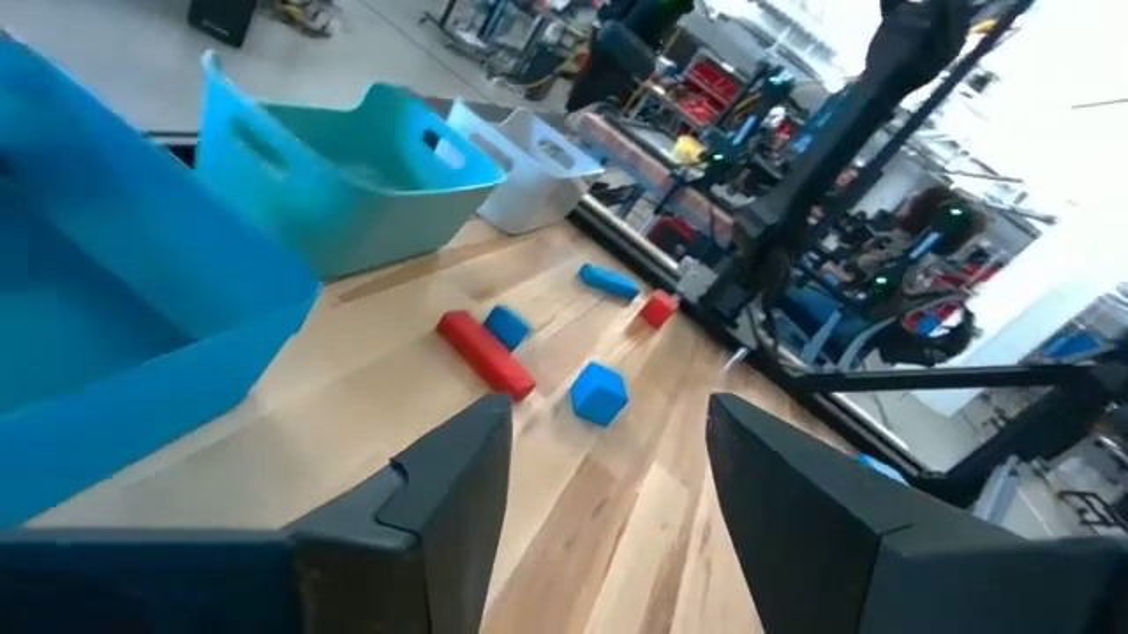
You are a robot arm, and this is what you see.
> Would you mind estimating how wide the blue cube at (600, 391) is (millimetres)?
about 43 mm
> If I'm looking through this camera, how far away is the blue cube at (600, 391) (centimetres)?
about 40.1 cm
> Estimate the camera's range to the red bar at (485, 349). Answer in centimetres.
about 37.8 cm
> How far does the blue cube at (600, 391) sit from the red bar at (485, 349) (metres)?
about 0.086 m
